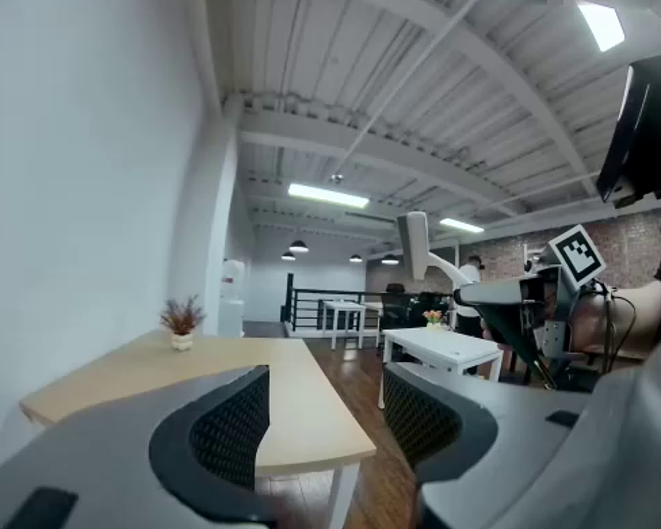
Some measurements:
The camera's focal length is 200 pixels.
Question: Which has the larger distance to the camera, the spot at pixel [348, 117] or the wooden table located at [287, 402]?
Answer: The spot at pixel [348, 117], by depth.

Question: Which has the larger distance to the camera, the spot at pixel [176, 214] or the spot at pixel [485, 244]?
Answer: The spot at pixel [485, 244], by depth.

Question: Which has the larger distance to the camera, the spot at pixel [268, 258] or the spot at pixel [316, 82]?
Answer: The spot at pixel [268, 258], by depth.

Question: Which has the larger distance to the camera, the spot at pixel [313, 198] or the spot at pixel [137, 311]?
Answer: The spot at pixel [313, 198], by depth.

